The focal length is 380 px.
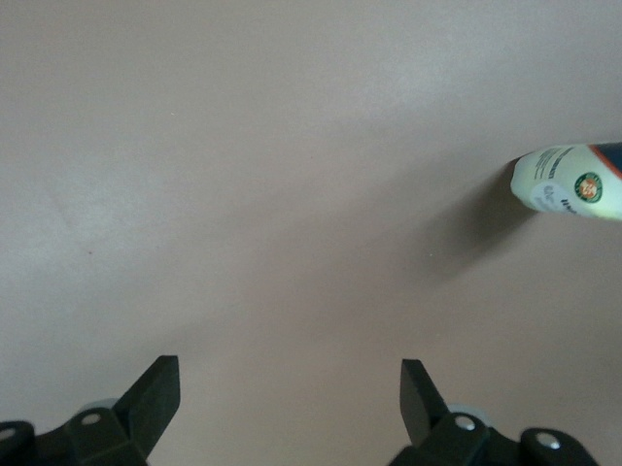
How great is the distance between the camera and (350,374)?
47.3 cm

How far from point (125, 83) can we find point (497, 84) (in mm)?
407

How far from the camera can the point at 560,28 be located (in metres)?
0.43

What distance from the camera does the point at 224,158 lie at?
407 millimetres

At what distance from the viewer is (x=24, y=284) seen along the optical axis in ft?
1.32

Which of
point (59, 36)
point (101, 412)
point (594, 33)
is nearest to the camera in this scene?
point (101, 412)

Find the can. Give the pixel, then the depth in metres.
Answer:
[572,183], 0.357 metres

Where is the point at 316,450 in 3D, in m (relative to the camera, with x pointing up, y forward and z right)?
(-0.278, 0.486, 0.003)

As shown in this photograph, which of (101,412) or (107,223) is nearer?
(101,412)

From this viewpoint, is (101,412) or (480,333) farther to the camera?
(480,333)

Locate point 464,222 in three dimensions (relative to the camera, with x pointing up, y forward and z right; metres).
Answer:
(0.018, 0.457, 0.183)

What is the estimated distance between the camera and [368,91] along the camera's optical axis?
1.361 feet

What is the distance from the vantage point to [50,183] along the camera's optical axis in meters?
0.39

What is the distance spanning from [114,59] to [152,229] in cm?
17.6

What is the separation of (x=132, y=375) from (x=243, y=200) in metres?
0.24

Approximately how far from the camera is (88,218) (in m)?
0.40

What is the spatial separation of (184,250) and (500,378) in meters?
0.44

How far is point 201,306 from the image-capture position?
43.2 cm
